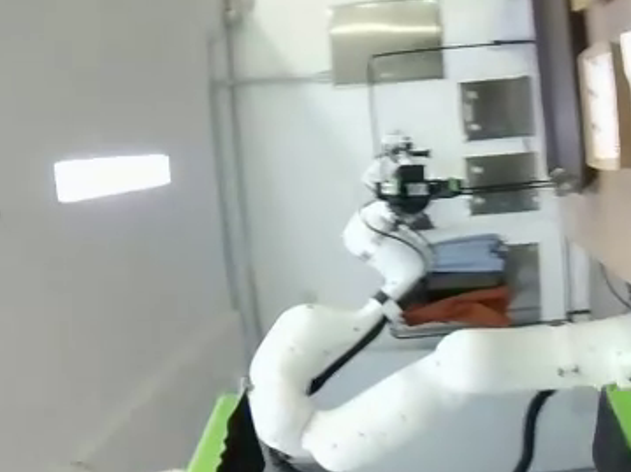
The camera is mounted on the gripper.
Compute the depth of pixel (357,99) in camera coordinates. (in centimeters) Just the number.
450.1
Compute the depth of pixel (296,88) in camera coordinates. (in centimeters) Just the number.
455.5
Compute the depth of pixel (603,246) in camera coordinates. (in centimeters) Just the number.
82.0
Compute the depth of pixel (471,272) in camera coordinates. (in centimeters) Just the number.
443.4
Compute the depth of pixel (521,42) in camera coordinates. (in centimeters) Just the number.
428.4
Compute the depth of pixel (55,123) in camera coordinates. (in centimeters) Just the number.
248.7
